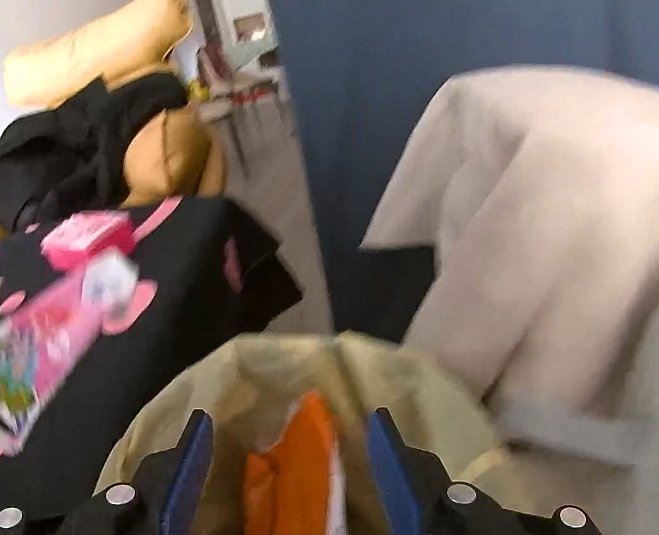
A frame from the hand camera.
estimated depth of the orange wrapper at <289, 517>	7.5in.
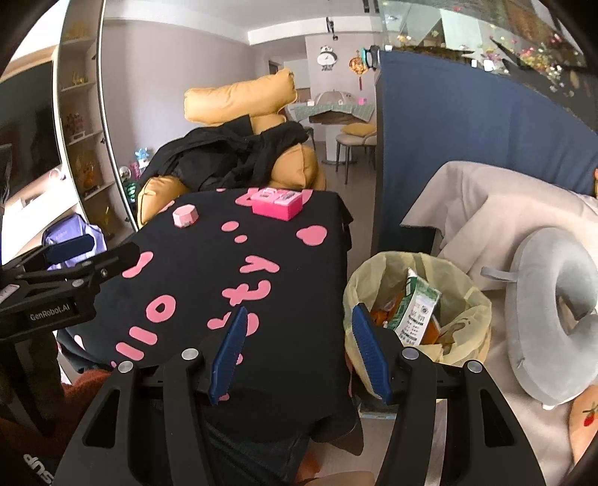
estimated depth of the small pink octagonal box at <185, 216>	20.9in.
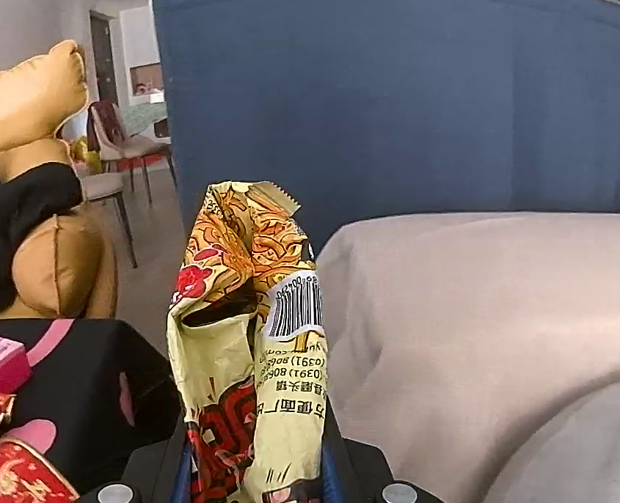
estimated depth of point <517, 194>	18.4in.
